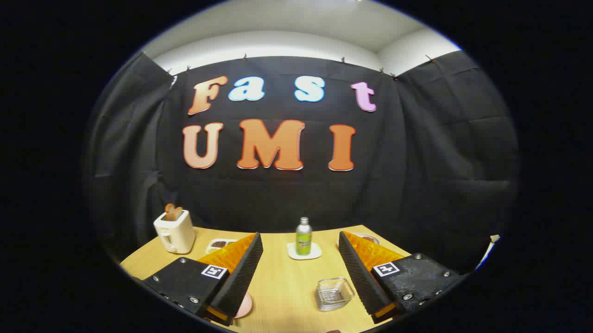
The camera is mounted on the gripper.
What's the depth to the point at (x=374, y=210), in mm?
Approximately 889 mm
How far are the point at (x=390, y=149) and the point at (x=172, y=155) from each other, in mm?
Approximately 1441 mm
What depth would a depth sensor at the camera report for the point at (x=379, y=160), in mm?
Approximately 882 mm
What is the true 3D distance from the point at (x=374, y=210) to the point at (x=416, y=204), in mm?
Approximately 314 mm
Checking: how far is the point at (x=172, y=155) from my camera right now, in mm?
Approximately 730 mm
